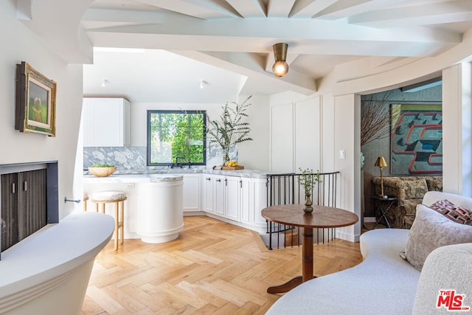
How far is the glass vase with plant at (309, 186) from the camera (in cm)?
212.7
